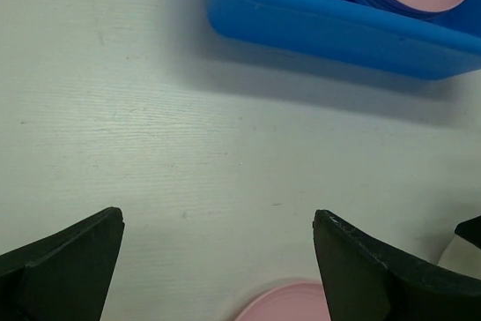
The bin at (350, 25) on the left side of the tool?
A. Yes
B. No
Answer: B
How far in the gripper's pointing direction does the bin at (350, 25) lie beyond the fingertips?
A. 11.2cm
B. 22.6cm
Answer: B
